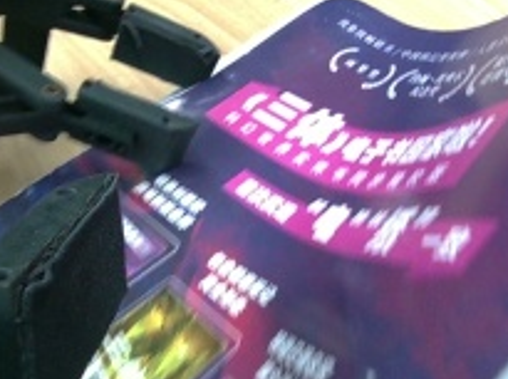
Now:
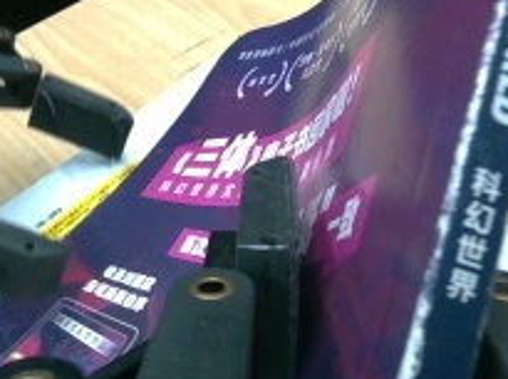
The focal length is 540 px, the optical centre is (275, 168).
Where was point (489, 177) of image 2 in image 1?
moved
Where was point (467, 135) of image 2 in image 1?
moved
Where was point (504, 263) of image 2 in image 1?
out of view
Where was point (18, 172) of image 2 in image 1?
hidden
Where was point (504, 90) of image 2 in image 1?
moved
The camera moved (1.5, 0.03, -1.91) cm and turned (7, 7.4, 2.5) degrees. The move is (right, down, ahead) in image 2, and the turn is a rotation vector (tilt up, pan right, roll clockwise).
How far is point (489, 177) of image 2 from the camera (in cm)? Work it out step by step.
Match in image 1: it moved, so can't triangulate
Depth by eye: about 5.2 cm
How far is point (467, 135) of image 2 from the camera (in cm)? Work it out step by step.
Match in image 1: it moved, so can't triangulate
Depth by eye: about 5.2 cm
